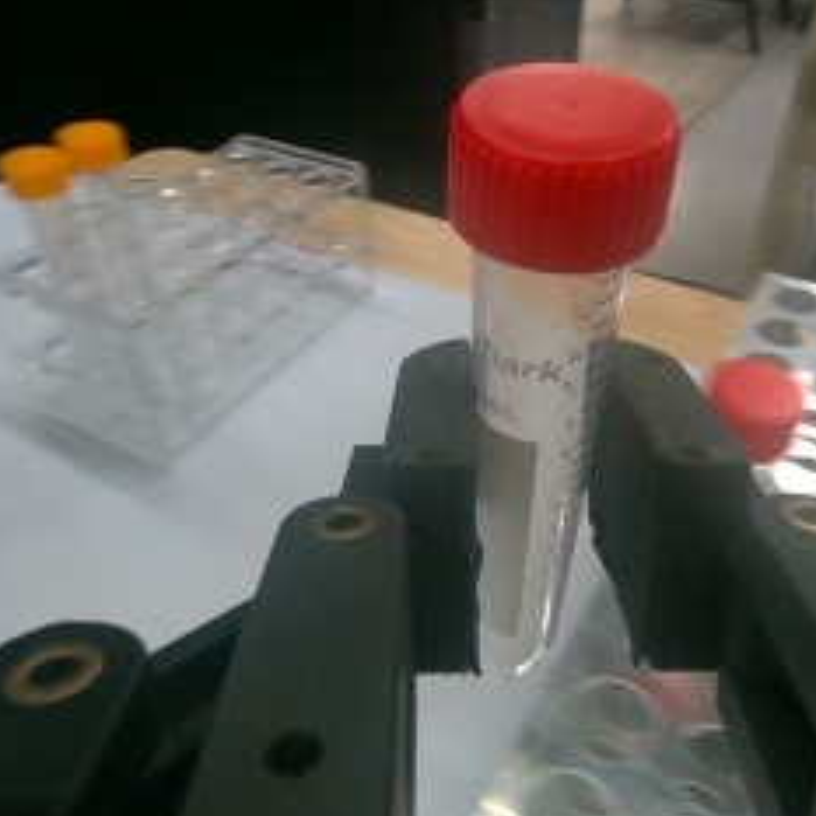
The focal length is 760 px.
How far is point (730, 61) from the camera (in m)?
2.920
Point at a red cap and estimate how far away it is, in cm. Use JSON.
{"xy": [565, 131], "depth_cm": 5.7}
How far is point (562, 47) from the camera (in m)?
1.809
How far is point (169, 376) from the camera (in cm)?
31.0
